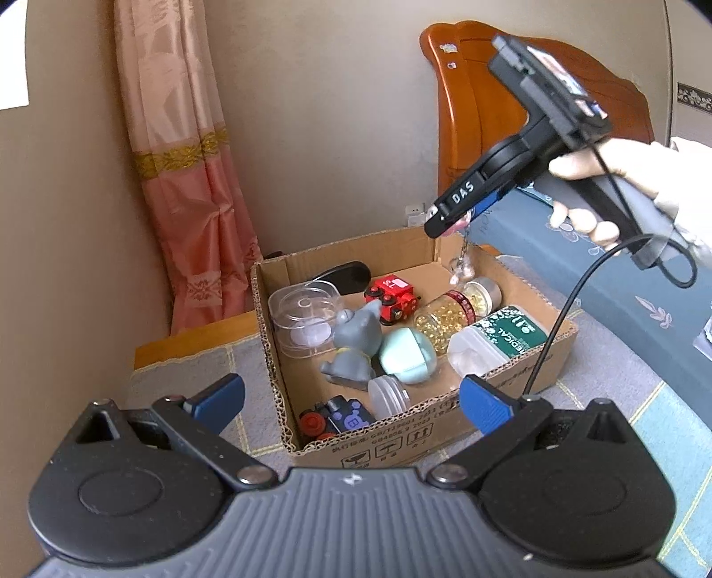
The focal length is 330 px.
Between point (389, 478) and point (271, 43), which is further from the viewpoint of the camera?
point (271, 43)

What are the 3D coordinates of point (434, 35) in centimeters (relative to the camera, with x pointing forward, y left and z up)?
(79.3, -26.3, 85.0)

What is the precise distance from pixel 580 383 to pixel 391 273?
0.273 meters

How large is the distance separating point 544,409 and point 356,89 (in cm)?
109.5

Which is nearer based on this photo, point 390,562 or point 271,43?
point 390,562

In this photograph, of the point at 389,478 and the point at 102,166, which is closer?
the point at 389,478

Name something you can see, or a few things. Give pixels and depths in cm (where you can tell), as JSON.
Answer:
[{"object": "grey figurine", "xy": [356, 351], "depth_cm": 26.9}, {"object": "red toy train", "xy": [394, 295], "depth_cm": 34.8}, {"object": "teal egg", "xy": [407, 355], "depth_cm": 28.2}, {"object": "box", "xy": [391, 440], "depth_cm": 20.2}, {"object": "bed", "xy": [623, 284], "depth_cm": 56.9}, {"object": "chain", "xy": [460, 261]}]

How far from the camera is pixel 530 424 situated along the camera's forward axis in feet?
0.250

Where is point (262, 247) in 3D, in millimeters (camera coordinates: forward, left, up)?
(1101, 308, 177)

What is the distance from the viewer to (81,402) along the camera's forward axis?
0.270 meters

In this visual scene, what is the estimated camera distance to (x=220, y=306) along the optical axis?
711 millimetres

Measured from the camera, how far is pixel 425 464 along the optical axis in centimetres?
23.4

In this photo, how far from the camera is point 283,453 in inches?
9.92

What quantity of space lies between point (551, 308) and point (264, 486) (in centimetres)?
28.6

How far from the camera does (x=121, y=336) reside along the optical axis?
1.410 feet

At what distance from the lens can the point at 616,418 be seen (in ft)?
0.229

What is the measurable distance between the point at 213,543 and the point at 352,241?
37.3 centimetres

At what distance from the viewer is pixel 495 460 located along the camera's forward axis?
63 millimetres
